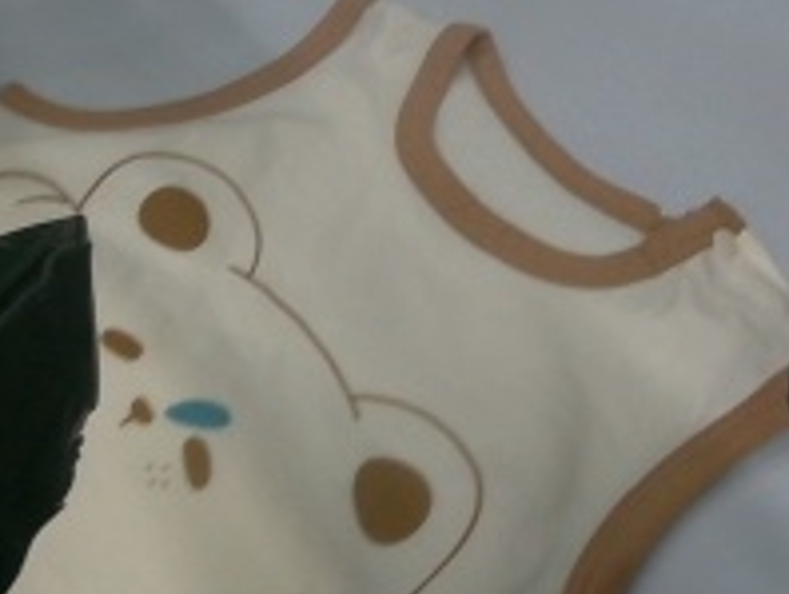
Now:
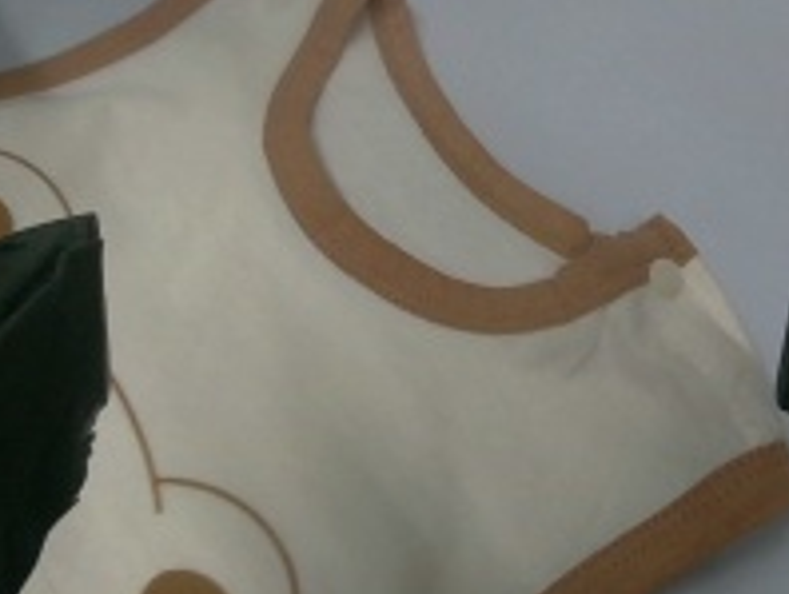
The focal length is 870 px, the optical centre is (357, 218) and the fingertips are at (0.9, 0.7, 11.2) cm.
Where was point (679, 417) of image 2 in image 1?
[746, 339]
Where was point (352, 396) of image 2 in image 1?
[493, 335]
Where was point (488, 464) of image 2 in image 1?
[604, 378]
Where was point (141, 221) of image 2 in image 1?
[307, 212]
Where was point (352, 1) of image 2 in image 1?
[454, 48]
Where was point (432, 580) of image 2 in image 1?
[575, 458]
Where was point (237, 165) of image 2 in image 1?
[378, 169]
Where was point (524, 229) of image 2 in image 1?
[609, 214]
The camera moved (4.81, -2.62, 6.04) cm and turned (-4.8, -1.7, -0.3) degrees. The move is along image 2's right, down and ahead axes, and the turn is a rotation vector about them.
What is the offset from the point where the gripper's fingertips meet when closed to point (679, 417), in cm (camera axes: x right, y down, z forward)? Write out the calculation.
Same point in image 1: (746, 339)
Lens distortion: small
With the camera's turn undone = (746, 339) rotated by (4.8, 1.7, 0.3) degrees = (774, 269)
Shift in y = 269 - 417 = -148 px
Pixels from centre = 269 - 218 = 51 px
Depth = (focal length · move down - pixels from centre · move ahead) / shift = (870 · (-2.62) - 51 · 6.04) / (-148) = (-2279.4 - 308.04) / (-148) = -2587.44 / (-148) = 17.5 cm
Right of the camera = (x - centre x) · depth / focal length = (679 - 357) · 17.5 / 870 = 6.5 cm
Down from the camera = (y - centre y) · depth / focal length = (417 - 218) · 17.5 / 870 = 4.0 cm
Offset = (right, down, depth) - fingertips = (6.5, 4.0, 17.5) - (0.9, 0.7, 11.2) = (5.6, 3.3, 6.3) cm
Is that point where the fingertips would close? no
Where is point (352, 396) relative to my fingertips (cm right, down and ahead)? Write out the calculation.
Same point in image 1: (493, 335)
Lens distortion: small
With the camera's turn undone = (493, 335) rotated by (4.8, 1.7, 0.3) degrees = (518, 263)
Shift in x = 518 - 352 = 166 px
Pixels from centre = 518 - 357 = 161 px
Depth = (focal length · move right - pixels from centre · move ahead) / shift = (870 · 4.81 - 161 · 6.04) / 166 = (4184.7 - 972.44) / 166 = 3212.26 / 166 = 19.4 cm
Right of the camera = (x - centre x) · depth / focal length = (352 - 357) · 19.4 / 870 = -0.1 cm
Down from the camera = (y - centre y) · depth / focal length = (396 - 218) · 19.4 / 870 = 4.0 cm
Offset = (right, down, depth) - fingertips = (-0.1, 4.0, 19.4) - (0.9, 0.7, 11.2) = (-1.0, 3.3, 8.2) cm
Is that point where the fingertips would close? no
